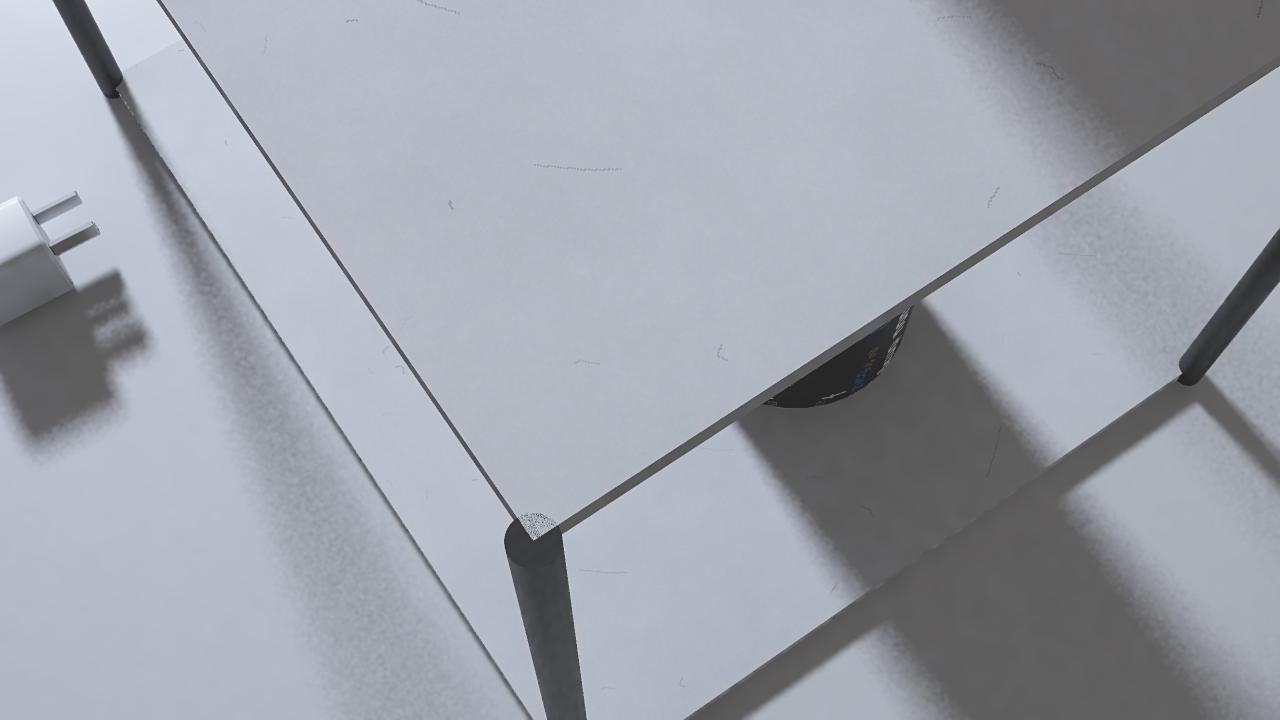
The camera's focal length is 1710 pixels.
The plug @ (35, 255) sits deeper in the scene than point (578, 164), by 24.1 cm.
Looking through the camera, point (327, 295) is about 54.8 cm away.
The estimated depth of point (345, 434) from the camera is 52.9 cm.
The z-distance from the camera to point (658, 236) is 28.0 cm.
